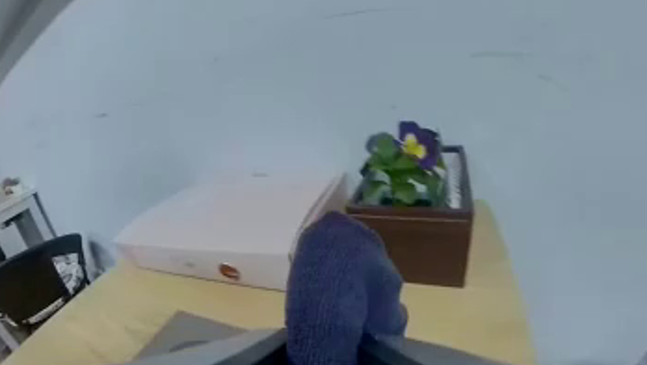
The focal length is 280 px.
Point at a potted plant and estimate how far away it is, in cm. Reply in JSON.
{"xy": [413, 194], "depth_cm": 27.5}
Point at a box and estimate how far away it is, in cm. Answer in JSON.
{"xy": [227, 229], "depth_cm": 34.5}
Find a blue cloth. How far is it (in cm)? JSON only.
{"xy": [343, 283], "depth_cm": 9.3}
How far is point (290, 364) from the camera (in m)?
0.09
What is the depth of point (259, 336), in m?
0.10
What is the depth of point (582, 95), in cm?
30.8
